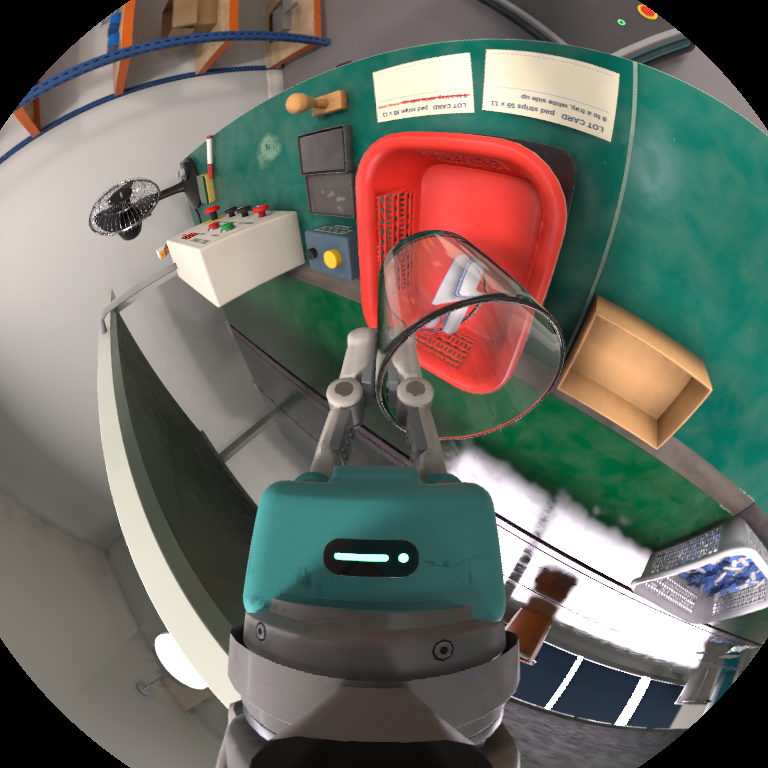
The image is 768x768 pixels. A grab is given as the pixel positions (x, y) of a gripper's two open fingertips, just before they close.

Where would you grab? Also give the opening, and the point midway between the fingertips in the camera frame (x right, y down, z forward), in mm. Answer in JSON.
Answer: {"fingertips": [[306, 88], [308, 120]], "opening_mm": 50, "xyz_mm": [-98, -358, 216]}

